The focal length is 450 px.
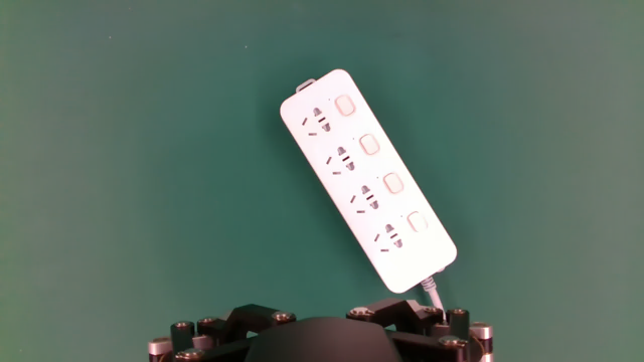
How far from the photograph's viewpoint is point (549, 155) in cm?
45.2

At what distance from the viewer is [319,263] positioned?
447mm

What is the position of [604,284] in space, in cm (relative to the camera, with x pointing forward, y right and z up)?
(45.4, 27.7, -9.6)

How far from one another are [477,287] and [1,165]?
1.569 feet

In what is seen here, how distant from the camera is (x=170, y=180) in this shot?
1.452 feet

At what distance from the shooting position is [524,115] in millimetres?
450

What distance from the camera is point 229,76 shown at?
443mm

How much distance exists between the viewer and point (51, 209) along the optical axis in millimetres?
440

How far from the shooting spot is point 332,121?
415 mm

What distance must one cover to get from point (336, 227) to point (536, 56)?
25.9 centimetres

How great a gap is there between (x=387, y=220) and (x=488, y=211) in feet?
0.35

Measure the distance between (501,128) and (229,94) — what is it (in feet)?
0.88

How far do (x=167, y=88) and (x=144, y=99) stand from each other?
24mm

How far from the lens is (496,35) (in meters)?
0.45

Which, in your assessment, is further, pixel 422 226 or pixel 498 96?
pixel 498 96

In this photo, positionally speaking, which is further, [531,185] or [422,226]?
[531,185]

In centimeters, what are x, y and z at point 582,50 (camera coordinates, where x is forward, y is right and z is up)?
(45.0, 25.3, 13.5)

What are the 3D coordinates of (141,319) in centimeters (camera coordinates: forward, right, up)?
(44.4, -17.9, -12.8)

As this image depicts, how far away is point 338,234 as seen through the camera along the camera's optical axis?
447 millimetres

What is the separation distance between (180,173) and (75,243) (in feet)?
0.40

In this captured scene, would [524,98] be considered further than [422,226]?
Yes
